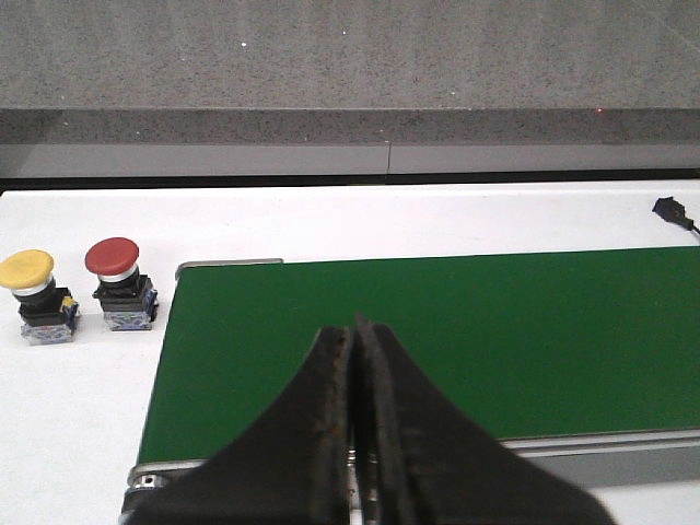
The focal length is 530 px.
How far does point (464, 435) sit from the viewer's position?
2.81 inches

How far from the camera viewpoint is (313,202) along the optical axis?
57.5 centimetres

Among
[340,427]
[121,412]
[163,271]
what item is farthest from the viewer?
[163,271]

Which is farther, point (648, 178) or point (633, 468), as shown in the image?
point (648, 178)

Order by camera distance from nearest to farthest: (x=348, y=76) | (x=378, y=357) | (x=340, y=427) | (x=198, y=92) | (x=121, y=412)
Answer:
1. (x=340, y=427)
2. (x=378, y=357)
3. (x=121, y=412)
4. (x=198, y=92)
5. (x=348, y=76)

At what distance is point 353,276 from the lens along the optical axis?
402 millimetres

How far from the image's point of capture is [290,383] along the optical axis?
0.091m

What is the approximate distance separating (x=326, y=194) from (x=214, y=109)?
14.5cm

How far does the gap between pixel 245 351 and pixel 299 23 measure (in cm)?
49.1

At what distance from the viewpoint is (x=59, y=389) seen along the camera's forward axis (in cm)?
40.4

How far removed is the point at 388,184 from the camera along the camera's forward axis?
0.610 metres

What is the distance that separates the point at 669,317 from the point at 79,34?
68.1 centimetres

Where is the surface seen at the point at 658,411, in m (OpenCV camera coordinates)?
(0.183, 0.103, 0.321)

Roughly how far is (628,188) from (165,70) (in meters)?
0.525

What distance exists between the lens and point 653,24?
712 mm

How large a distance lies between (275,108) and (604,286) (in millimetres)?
334

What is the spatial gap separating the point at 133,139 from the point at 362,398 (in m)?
0.512

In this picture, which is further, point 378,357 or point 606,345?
point 606,345

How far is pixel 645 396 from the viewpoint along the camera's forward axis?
1.078 ft

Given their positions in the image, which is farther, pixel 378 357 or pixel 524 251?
pixel 524 251

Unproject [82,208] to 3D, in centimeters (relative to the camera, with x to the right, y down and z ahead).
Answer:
(-27.8, -3.1, 56.0)

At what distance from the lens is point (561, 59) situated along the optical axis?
623mm

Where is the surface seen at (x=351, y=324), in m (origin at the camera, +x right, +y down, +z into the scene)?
(0.000, 0.059, 0.367)
